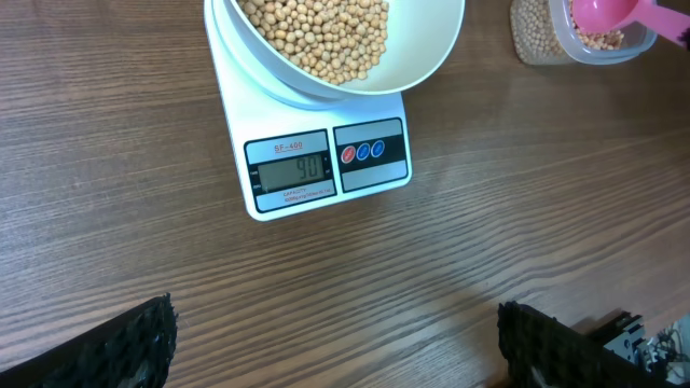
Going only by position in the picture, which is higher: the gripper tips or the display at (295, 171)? the display at (295, 171)
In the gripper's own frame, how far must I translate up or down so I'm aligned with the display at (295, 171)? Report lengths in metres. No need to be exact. down: 0.03
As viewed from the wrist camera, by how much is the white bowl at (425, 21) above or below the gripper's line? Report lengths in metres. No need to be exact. up: 0.07
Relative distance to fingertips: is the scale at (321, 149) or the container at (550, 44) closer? scale
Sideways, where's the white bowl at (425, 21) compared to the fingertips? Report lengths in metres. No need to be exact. right: 0.06
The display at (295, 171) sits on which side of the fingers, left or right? left
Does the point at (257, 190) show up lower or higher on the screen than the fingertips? higher
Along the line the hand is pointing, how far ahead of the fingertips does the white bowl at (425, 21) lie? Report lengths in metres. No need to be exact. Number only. 0.22
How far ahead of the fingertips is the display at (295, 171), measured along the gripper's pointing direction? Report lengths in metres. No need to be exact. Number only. 0.18
